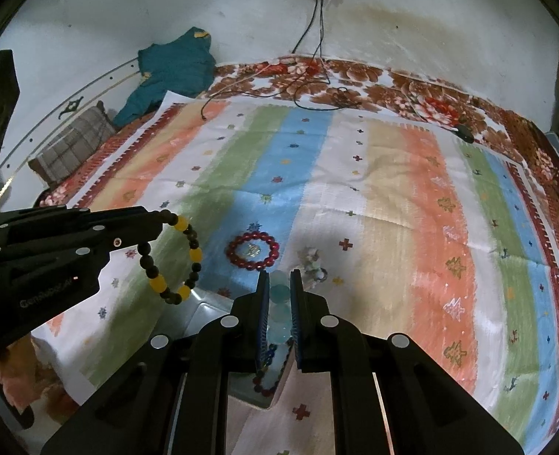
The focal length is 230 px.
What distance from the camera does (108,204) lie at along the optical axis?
420mm

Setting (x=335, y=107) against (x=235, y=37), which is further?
(x=235, y=37)

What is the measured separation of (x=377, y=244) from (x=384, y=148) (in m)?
0.275

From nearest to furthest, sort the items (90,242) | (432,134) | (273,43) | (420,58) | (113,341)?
(90,242), (113,341), (432,134), (420,58), (273,43)

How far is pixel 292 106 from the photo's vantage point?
611 millimetres

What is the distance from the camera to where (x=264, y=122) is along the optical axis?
1.833 ft

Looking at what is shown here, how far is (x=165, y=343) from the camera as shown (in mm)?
63

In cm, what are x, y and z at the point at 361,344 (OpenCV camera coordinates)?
(2.7, 3.9, 6.5)

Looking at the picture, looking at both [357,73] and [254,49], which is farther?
[254,49]

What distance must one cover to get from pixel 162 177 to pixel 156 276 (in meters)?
0.387

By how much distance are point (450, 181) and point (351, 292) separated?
0.353 meters

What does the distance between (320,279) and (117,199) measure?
470 millimetres

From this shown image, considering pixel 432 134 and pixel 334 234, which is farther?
pixel 432 134

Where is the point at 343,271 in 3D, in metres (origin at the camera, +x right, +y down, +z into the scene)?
(0.086, 0.059, 0.294)

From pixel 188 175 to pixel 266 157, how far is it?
0.555ft

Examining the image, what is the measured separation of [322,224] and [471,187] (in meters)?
0.380

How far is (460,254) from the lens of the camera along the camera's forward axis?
0.283m

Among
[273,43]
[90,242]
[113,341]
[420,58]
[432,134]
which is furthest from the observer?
[273,43]

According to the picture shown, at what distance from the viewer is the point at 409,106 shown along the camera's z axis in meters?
0.584

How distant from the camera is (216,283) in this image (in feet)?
0.985

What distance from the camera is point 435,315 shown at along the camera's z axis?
0.780 ft

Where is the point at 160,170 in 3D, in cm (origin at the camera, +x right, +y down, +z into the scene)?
(-27.9, -13.3, 47.0)

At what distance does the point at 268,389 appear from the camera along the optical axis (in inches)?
8.09
